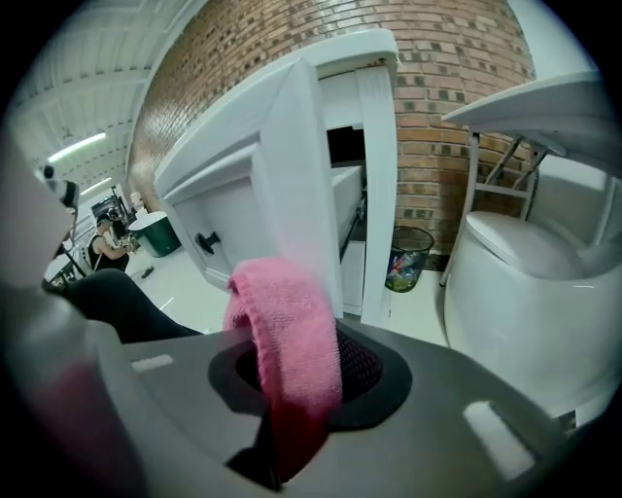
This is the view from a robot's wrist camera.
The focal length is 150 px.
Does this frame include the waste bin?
Yes.
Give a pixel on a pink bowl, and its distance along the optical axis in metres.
This photo doesn't show any pink bowl.
